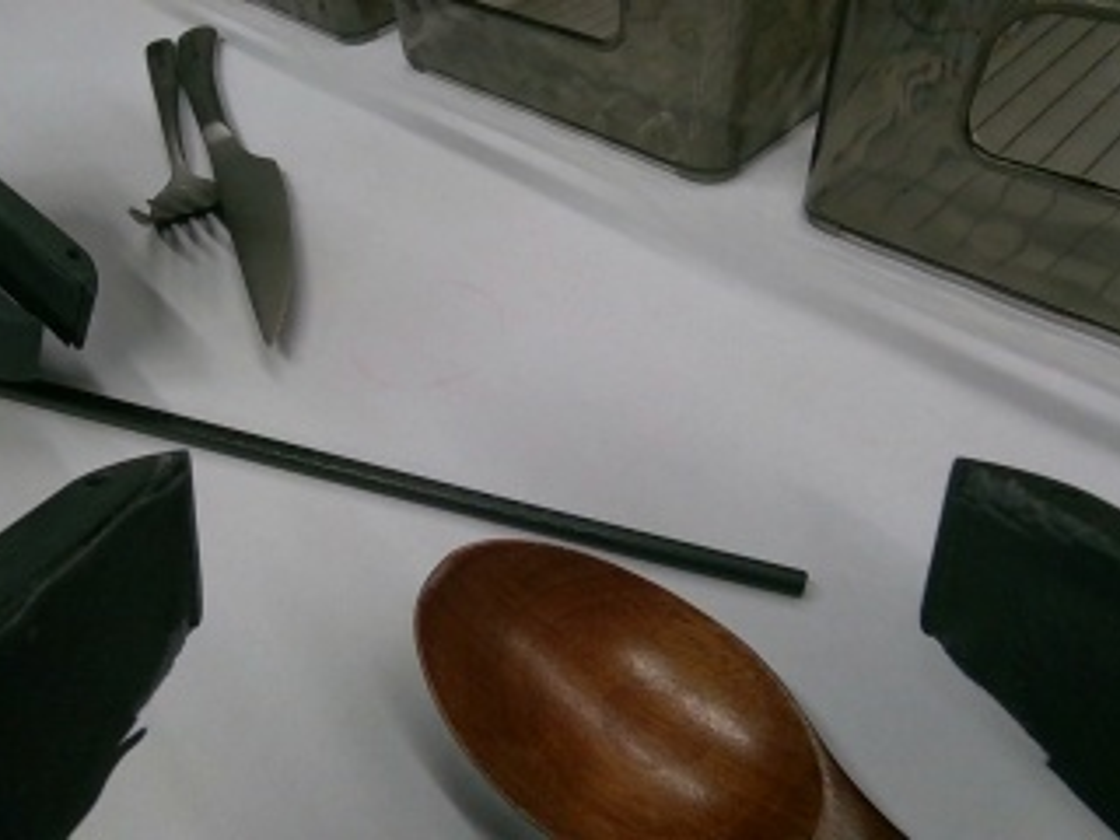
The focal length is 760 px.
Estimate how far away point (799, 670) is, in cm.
12.3
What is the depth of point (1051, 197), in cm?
15.3
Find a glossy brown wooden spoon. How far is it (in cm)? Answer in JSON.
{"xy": [628, 726], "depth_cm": 10.8}
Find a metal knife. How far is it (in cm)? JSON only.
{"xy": [250, 176], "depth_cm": 24.5}
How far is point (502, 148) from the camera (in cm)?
24.3
